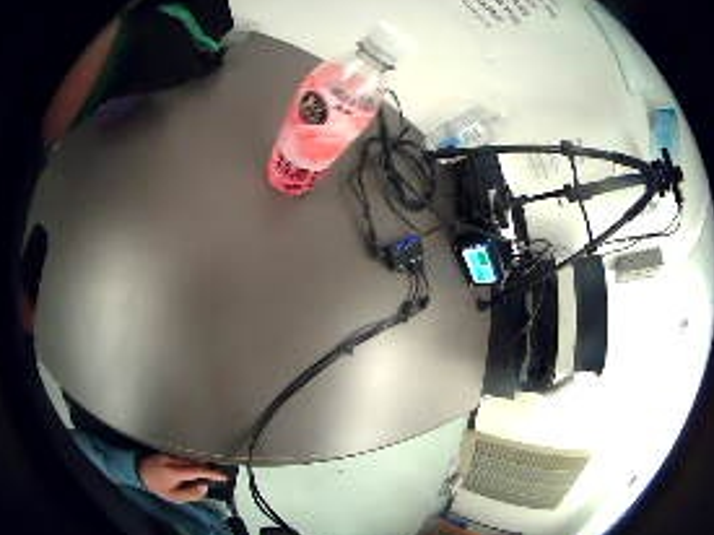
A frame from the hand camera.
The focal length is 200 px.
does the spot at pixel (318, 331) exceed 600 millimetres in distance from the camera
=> no
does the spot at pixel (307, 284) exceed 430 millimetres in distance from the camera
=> no
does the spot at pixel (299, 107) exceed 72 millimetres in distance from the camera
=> yes
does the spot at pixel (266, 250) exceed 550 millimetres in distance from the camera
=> no
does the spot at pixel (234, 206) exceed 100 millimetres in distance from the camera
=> yes
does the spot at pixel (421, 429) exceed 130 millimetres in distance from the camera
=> yes
